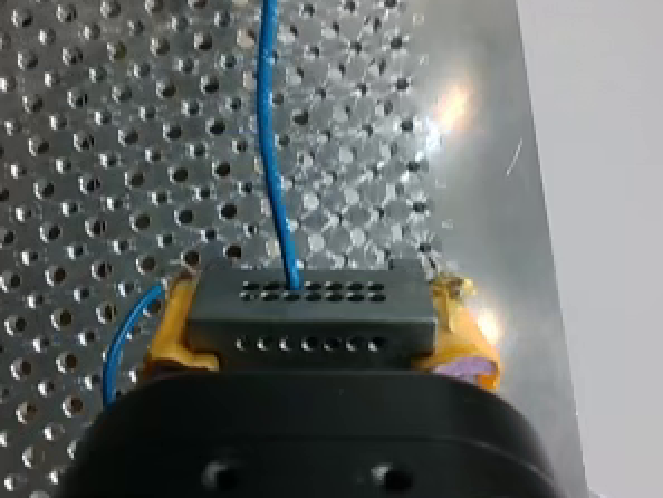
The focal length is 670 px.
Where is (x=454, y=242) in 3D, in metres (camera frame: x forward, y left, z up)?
(0.323, -0.059, 0.003)

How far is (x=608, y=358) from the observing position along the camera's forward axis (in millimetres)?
339

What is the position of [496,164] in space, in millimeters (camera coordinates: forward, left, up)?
(328, -80, 41)

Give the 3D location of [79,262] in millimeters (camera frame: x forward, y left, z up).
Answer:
(303, 115, -6)

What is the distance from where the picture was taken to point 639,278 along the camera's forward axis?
1.122ft

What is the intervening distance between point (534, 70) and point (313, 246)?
14.2 centimetres

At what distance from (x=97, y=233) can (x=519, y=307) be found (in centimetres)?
20.2

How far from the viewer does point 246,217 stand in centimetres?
31.2

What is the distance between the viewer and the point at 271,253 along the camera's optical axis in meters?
0.312

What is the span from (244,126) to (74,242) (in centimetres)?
9.5

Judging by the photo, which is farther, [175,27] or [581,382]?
[581,382]

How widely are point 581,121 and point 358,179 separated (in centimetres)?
11.8

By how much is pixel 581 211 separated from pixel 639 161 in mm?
39

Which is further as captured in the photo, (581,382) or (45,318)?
(581,382)

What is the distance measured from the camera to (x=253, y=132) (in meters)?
0.315

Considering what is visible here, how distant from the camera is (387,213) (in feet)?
1.051

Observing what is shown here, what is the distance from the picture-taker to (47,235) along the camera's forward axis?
304 millimetres

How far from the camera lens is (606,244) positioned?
1.116 ft

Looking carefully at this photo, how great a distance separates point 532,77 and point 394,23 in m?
0.074

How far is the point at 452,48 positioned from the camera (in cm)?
32.9
